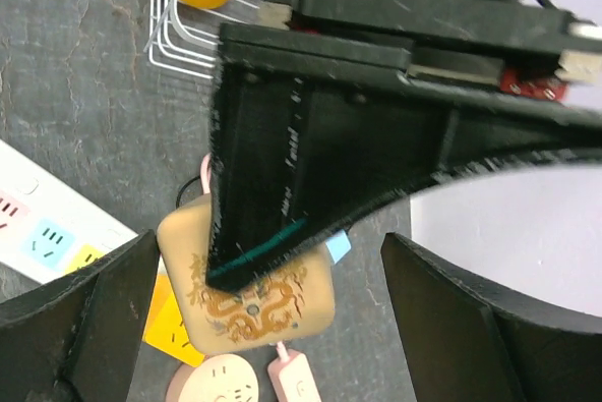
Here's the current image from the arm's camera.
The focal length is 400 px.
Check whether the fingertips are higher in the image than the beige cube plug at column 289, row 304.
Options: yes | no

yes

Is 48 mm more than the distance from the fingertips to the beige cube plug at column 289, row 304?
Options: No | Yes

Yes

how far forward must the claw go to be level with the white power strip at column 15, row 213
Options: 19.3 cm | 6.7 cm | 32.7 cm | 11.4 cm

11.4 cm

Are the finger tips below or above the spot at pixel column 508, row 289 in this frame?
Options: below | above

above

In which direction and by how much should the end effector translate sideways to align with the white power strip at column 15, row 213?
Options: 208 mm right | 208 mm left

208 mm left

